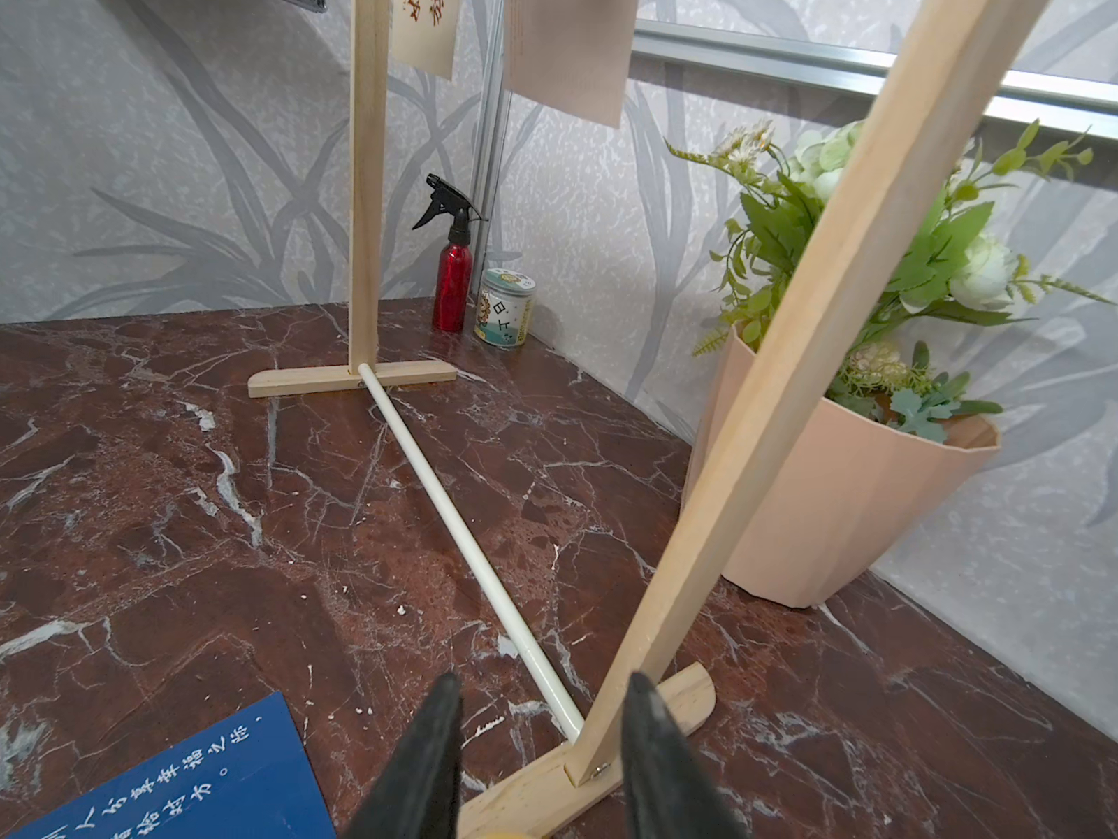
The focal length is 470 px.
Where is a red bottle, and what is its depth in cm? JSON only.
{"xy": [449, 202], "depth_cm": 63.3}
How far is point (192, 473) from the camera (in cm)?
37.7
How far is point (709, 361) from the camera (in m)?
0.615
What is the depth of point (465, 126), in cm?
76.0
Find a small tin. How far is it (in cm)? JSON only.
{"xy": [505, 304], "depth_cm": 67.5}
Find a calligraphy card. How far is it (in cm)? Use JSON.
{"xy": [230, 782], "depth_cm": 22.9}
